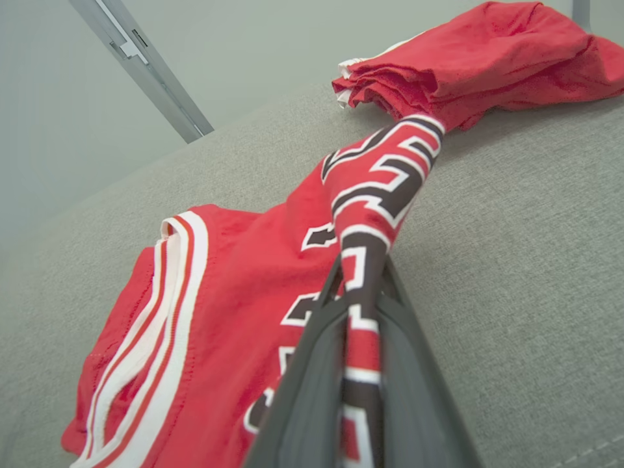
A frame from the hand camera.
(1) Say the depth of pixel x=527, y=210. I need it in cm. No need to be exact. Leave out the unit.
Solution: 16
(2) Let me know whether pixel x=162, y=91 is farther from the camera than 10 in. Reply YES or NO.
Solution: YES
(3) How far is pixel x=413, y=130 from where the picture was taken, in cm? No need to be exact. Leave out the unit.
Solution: 11
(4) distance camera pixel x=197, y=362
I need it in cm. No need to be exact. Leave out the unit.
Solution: 14
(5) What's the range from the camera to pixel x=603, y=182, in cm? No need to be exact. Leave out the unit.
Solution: 15
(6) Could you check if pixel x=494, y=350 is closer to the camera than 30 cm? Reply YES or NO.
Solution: YES
